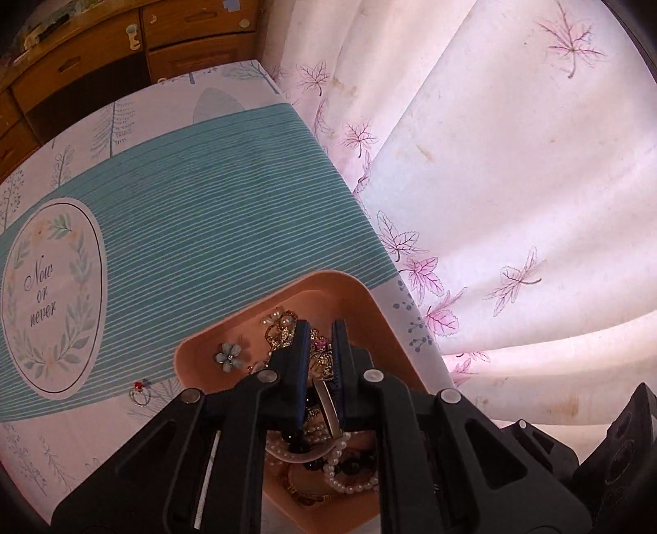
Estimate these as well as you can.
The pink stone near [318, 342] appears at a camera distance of 18 centimetres.
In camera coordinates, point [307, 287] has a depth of 18 centimetres.
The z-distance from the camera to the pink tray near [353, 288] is 17 centimetres.
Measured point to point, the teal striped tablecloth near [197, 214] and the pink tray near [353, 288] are 14 centimetres apart.
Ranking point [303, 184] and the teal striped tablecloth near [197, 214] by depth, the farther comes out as point [303, 184].
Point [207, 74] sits 25 centimetres from the camera.
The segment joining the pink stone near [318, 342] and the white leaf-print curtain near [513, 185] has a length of 23 centimetres.
